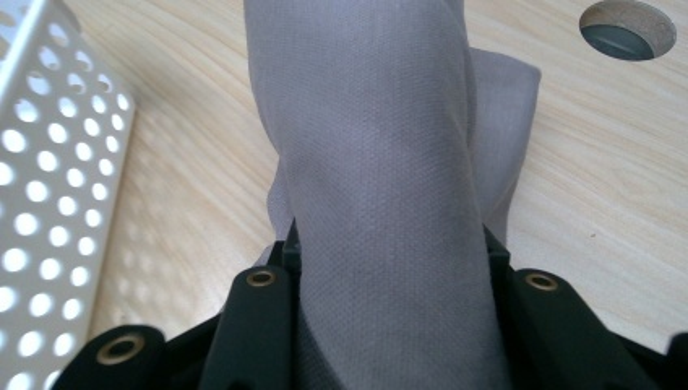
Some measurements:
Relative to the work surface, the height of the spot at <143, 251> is 0 mm.
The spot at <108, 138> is 20 mm above the work surface.
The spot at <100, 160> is 21 mm above the work surface.
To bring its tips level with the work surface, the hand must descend 56 mm.
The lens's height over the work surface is 162 mm.
